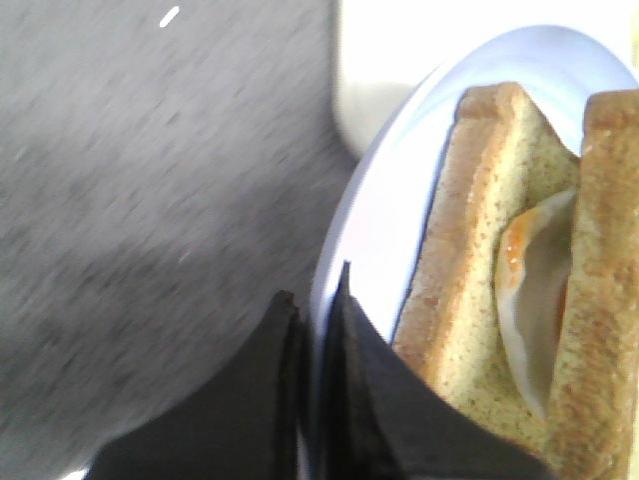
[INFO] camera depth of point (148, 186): 20.0 cm.
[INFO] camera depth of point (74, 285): 18.0 cm.
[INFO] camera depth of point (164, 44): 21.6 cm.
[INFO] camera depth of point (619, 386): 13.4 cm.
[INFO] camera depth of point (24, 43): 18.8 cm.
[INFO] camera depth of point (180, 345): 19.3 cm.
